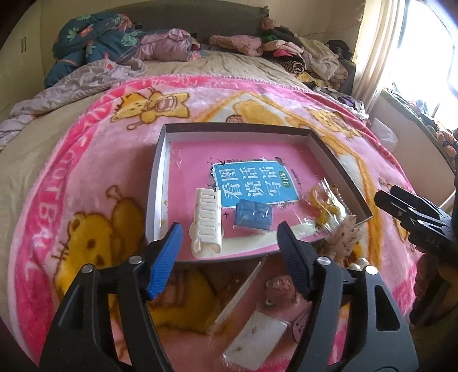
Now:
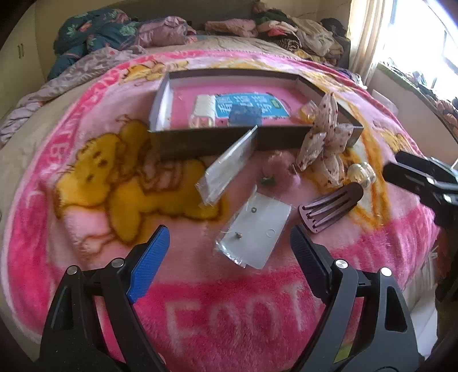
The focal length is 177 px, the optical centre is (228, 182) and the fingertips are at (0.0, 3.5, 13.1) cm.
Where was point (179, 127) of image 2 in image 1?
[178, 220]
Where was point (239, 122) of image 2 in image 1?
[247, 226]
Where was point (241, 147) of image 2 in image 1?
[249, 283]
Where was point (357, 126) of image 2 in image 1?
[366, 218]
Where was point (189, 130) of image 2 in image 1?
[196, 262]
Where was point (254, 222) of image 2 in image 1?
[253, 340]
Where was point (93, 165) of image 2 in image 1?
[89, 259]
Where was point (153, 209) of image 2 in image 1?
[161, 323]
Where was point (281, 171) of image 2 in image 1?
[283, 299]
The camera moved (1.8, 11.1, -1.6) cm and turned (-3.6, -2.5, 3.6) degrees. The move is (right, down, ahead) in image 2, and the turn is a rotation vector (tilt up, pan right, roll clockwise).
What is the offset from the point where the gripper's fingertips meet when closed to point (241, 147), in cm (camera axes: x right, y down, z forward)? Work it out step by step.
In image 1: (249, 283)
Lens distortion: too large to triangulate
Depth ≈ 15.6 cm
Right of the camera = (x − centre x) × depth / focal length = (241 − 228) × 15.6 / 177 = 1.1 cm
Down from the camera = (y − centre y) × depth / focal length = (147 − 182) × 15.6 / 177 = -3.1 cm
Offset = (right, down, depth) − fingertips = (1.1, -3.1, 15.6) − (0.0, 3.5, 13.1) = (1.1, -6.6, 2.5) cm
Between the fingers? no
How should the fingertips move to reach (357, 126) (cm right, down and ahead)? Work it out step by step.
In image 1: (366, 218)
Lens distortion: too large to triangulate
Depth ≈ 20.2 cm
Right of the camera ≈ 19.3 cm
Down from the camera ≈ -8.3 cm
Offset = (right, down, depth) − fingertips = (19.3, -8.3, 20.2) − (0.0, 3.5, 13.1) = (19.3, -11.8, 7.1) cm
Between the fingers? no
